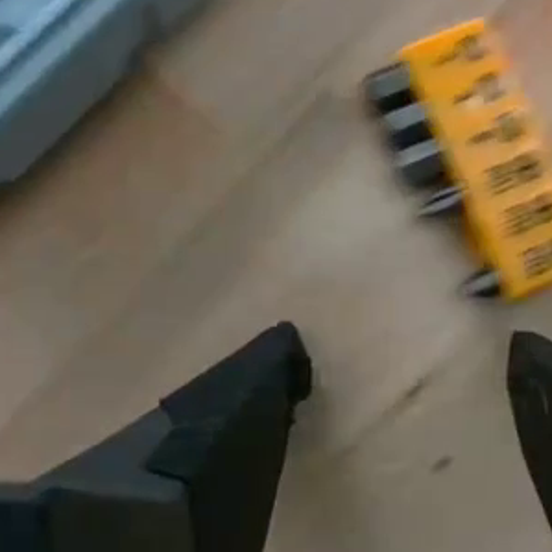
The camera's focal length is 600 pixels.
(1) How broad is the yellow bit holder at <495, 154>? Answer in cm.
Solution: 2.5 centimetres.
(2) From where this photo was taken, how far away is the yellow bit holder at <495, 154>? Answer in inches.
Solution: 4.1 inches.
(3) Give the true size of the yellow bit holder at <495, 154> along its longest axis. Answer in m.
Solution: 0.049 metres.
